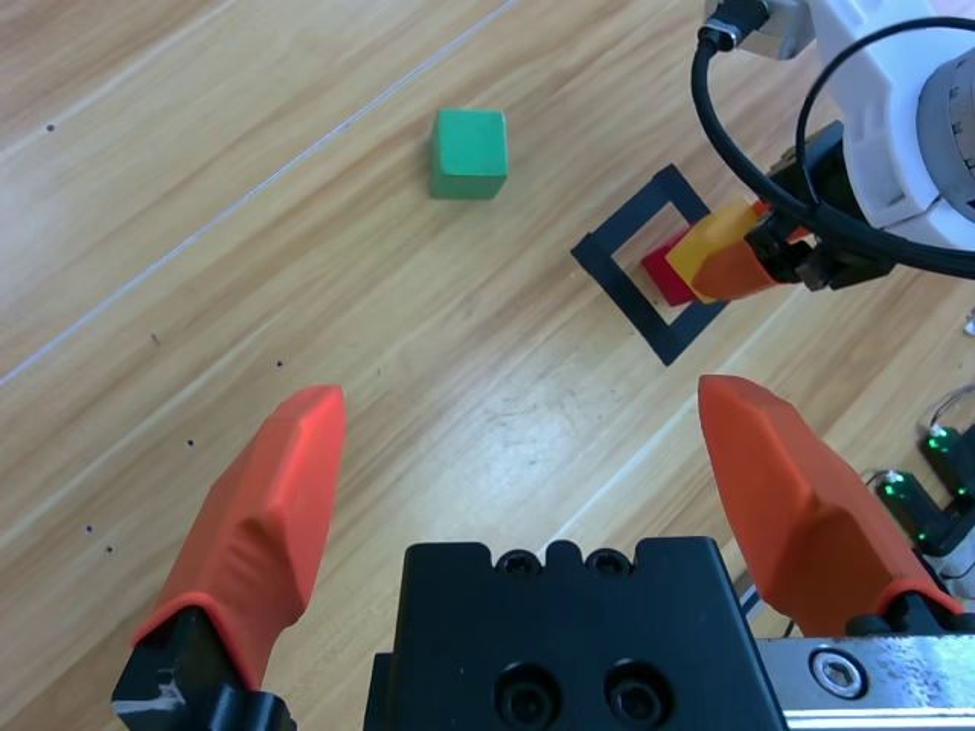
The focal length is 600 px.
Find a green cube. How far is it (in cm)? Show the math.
Position in the image: (468, 143)
Opposite edges: (469, 110), (469, 198)
Size in the image = 198 - 110 = 88 px
True size ~ 5.2 cm
Depth = focal length * true size / size in the image = 600 * 5.2 / 88 = 35.5 cm
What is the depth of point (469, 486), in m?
0.38
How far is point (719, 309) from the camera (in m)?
0.42
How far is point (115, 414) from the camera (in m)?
0.34
